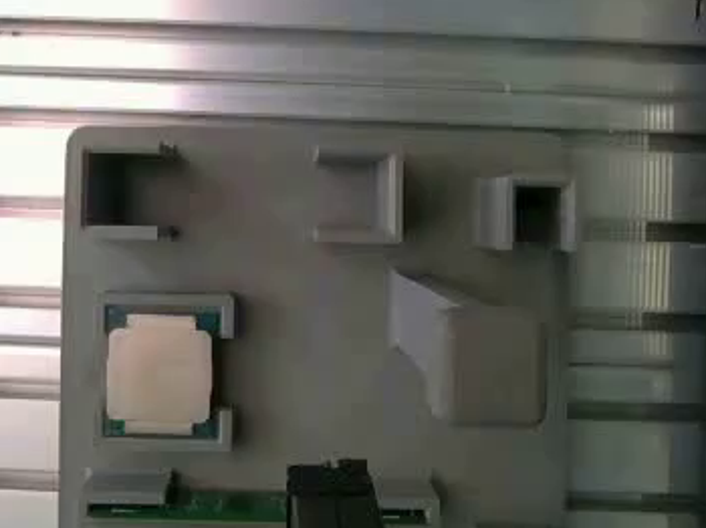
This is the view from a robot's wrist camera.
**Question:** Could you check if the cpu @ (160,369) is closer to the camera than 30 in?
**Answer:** yes

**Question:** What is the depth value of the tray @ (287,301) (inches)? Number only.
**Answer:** 13.6

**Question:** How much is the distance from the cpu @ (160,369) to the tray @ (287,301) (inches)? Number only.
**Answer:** 2.4

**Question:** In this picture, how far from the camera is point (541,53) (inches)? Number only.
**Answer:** 14.0

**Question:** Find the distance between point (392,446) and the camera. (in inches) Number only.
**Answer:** 14.0

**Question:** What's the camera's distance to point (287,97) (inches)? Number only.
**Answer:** 13.7

